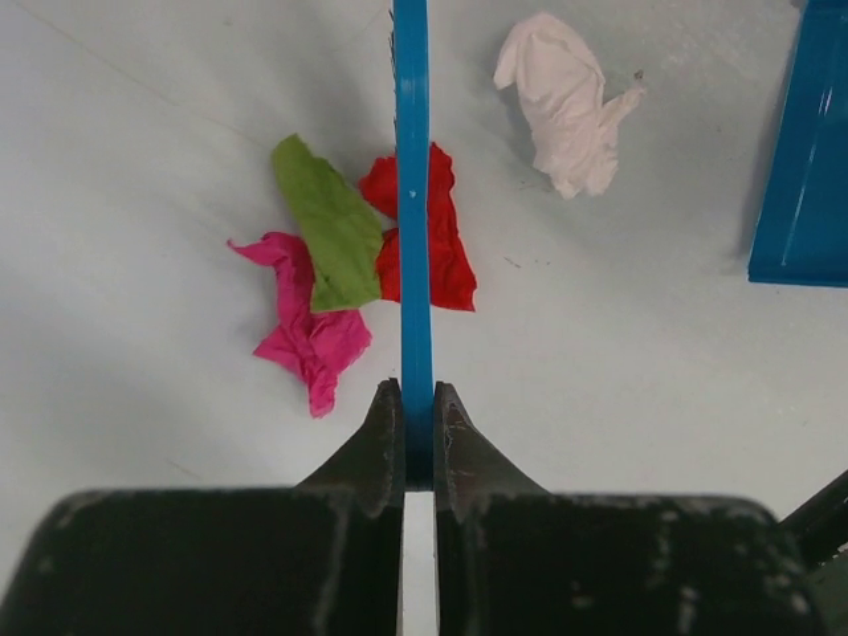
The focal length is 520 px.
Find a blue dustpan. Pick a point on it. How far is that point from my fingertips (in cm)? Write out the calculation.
Where the fingertips would meet: pixel (422, 383), depth ≈ 14.9 cm
Blue dustpan: pixel (802, 228), depth ≈ 25.7 cm
Forward = object depth - fingertip depth = 25.7 - 14.9 = 10.8 cm
Right of the fingertips ≈ 18.9 cm
Down from the fingertips ≈ -6.5 cm
Straight-line distance = sqrt(forward^2 + right^2 + down^2) = sqrt(10.8^2 + 18.9^2 + (-6.5)^2) = 22.7 cm
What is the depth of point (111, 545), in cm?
3.3
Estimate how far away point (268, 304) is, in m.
0.285
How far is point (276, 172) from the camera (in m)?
0.245
